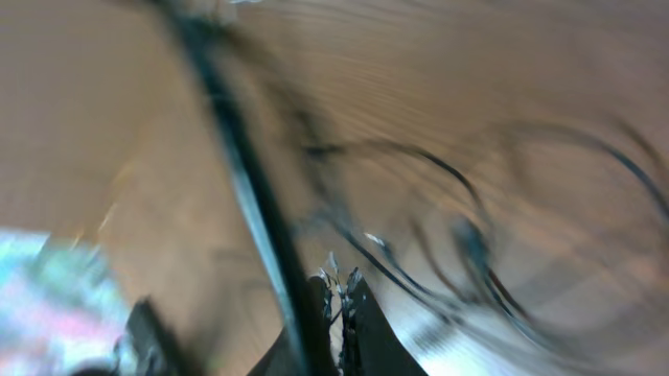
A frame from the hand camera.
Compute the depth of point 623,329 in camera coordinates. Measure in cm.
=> around 23.4 cm
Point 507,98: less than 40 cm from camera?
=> yes
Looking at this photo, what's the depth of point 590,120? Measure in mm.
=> around 275 mm
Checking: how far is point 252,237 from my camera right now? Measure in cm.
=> around 50.4 cm
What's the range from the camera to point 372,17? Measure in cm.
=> around 45.7 cm
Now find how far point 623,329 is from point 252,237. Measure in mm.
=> around 420 mm
